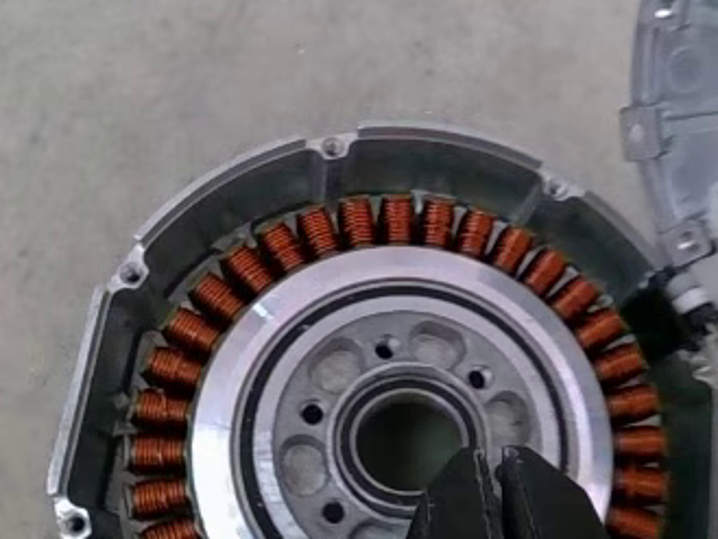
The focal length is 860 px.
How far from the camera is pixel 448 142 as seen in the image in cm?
13.4

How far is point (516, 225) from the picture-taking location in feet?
0.460

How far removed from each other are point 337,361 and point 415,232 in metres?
0.026

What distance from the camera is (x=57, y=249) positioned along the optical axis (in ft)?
0.537

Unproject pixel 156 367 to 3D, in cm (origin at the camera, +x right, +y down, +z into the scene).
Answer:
(-3.0, 1.5, 12.9)

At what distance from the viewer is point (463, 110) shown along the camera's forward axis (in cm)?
18.0

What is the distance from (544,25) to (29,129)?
109 mm

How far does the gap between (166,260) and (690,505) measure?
8.6 centimetres

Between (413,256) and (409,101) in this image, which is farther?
(409,101)

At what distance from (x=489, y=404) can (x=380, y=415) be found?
0.050 feet

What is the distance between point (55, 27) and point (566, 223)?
11.2cm

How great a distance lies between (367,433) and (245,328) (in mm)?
26

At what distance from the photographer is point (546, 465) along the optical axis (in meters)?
0.086

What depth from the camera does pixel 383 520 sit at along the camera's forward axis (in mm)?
111

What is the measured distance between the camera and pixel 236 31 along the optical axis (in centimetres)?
18.4

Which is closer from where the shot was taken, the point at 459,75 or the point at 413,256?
the point at 413,256

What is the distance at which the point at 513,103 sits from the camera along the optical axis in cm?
18.1

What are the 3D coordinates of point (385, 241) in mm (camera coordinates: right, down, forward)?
(4, -4, 130)

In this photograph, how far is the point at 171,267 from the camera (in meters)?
0.135

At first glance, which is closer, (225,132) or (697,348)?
(697,348)

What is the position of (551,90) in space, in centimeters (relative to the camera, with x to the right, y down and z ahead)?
(4.1, -3.7, 18.3)
